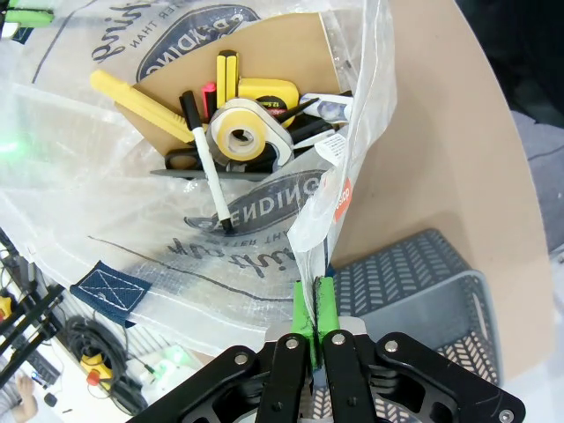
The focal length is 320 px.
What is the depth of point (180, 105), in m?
0.288
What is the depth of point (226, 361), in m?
0.091
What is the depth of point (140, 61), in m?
0.243
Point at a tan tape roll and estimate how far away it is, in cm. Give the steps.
Location: (245, 121)
Opposite edges: (218, 132), (265, 138)
Size in pixels = sqrt((265 - 218)^2 + (138 - 132)^2) = 47 px
Physical size ≈ 4.5 cm
Depth = focal length * physical size / size in pixels = 320 * 4.5 / 47 = 30.6 cm
